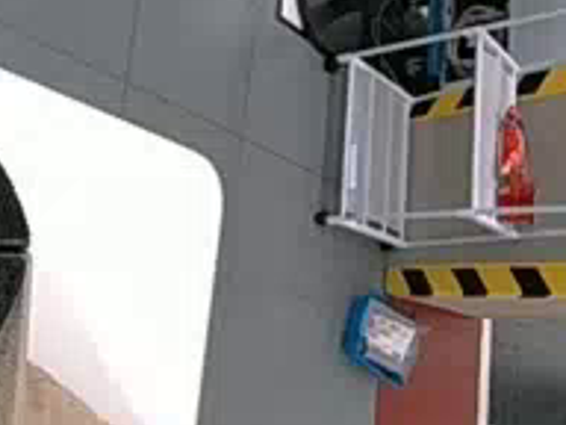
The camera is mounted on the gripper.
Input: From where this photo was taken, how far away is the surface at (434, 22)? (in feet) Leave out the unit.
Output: 8.1
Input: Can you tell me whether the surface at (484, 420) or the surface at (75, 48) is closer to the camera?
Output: surface at (75, 48)
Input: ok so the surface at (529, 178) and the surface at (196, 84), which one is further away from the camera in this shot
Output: surface at (529, 178)
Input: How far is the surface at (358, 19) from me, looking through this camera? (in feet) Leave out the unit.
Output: 7.3
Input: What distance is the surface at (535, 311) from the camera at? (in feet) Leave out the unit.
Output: 7.6
